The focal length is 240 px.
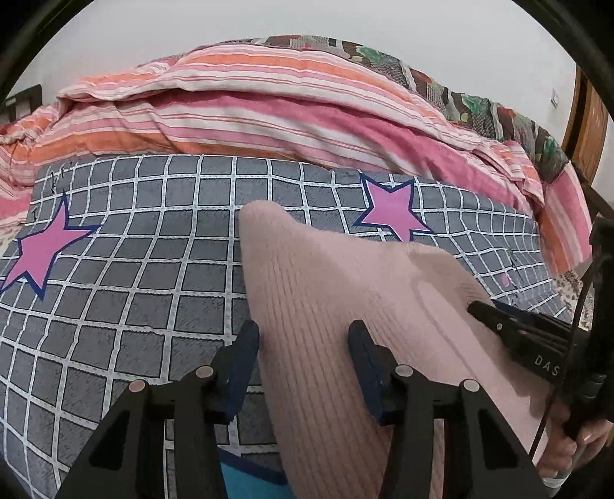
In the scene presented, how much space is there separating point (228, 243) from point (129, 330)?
5.08 inches

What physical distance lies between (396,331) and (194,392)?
0.107 meters

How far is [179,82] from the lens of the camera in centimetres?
20.1

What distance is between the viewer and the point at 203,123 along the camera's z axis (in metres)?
0.244

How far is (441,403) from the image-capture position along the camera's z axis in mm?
61

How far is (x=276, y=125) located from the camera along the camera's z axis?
26.0 cm

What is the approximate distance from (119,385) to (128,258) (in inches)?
5.13

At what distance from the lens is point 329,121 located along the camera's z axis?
10.47 inches

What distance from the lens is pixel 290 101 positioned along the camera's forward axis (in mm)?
249

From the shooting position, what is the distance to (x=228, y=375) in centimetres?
7.4

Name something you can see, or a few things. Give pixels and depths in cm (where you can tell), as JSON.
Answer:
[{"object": "grey checked sheet", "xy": [134, 269], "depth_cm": 17.6}, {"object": "patterned blanket", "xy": [478, 104]}, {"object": "wooden door", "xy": [587, 127]}, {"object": "pink ribbed knit garment", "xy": [326, 276], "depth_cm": 15.1}]

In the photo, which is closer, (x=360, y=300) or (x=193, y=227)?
(x=360, y=300)

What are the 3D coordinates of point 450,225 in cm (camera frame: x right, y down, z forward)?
(22.2, -6.3, 30.3)

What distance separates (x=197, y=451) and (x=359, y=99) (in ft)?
1.169

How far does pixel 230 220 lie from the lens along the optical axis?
0.796 feet

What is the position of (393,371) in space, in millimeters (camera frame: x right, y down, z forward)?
(33, 38, 76)

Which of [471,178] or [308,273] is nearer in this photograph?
[308,273]

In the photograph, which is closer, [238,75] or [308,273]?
[308,273]
